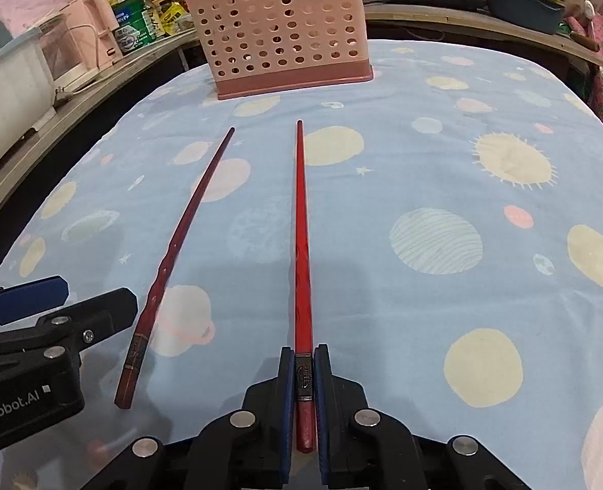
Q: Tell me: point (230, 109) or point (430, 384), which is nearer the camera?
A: point (430, 384)
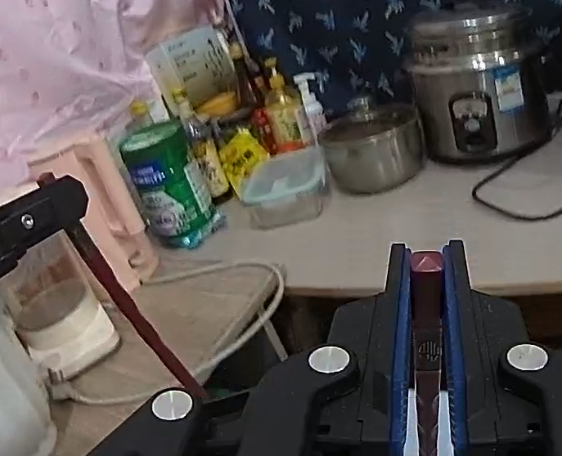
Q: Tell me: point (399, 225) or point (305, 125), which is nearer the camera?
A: point (399, 225)
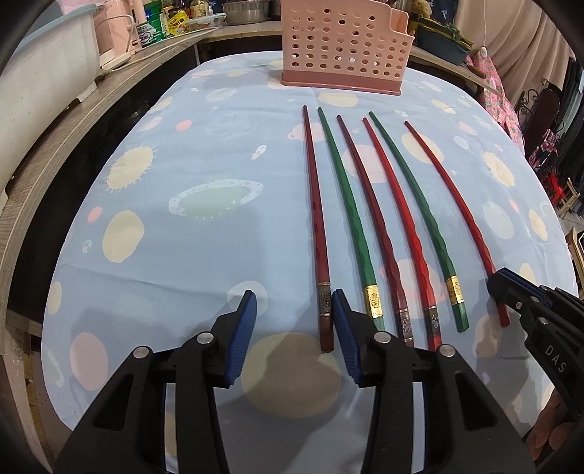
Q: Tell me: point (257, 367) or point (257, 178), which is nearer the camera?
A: point (257, 367)
